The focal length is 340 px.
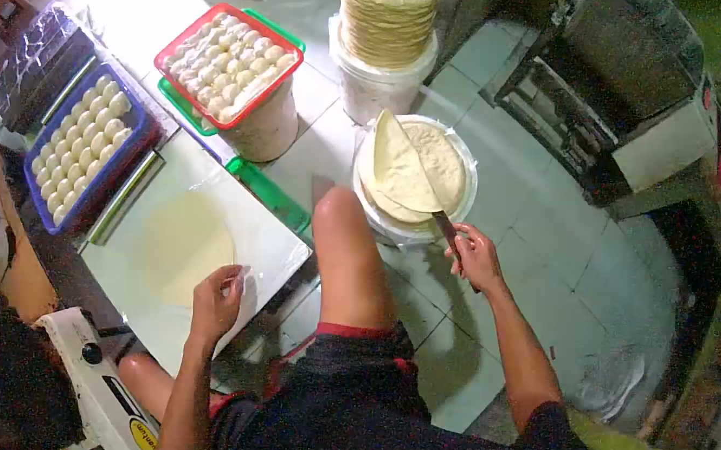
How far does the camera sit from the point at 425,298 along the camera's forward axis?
105.6 centimetres

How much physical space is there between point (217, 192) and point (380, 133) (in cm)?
33.8

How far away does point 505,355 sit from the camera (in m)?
0.445

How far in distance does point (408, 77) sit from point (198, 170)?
57.9 centimetres

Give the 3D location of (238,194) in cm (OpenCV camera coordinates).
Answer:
(-22.6, -5.5, 59.0)

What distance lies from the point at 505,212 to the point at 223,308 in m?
0.942

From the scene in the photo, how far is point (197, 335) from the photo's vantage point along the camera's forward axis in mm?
406

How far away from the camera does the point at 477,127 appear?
113.5 centimetres

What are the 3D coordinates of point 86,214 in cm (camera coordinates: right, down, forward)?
(-55.1, -1.0, 50.8)

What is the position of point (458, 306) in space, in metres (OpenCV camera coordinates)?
(0.330, 0.275, 1.067)

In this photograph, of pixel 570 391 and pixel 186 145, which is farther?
pixel 570 391

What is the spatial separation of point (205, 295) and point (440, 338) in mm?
824

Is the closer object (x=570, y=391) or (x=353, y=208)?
(x=353, y=208)

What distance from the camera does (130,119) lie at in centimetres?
53.7

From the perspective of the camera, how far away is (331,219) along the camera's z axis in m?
0.582

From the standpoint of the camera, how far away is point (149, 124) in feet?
1.815

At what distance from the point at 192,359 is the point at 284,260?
25.2 cm

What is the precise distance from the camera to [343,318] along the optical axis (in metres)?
0.546

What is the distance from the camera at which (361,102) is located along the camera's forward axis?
98.7 centimetres

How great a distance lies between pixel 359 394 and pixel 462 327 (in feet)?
2.113
